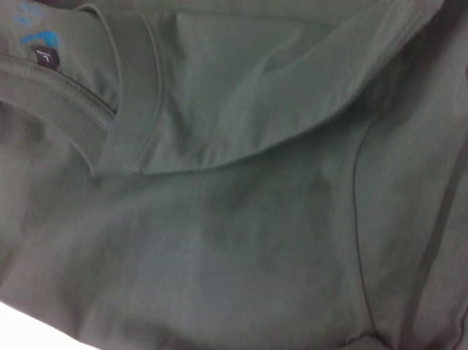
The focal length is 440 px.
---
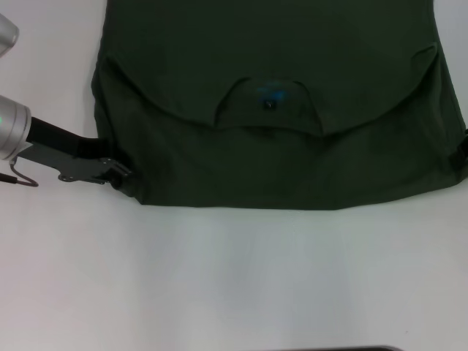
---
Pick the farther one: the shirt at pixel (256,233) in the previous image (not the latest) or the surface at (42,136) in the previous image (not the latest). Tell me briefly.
The surface at (42,136) in the previous image (not the latest) is the more distant one.
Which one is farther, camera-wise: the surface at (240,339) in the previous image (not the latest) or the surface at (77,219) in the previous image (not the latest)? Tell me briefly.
I think the surface at (77,219) in the previous image (not the latest).
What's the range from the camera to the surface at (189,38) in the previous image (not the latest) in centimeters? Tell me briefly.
Close to 26.0 cm.
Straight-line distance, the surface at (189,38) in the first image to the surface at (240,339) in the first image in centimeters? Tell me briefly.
Around 17.0 cm, point to point.
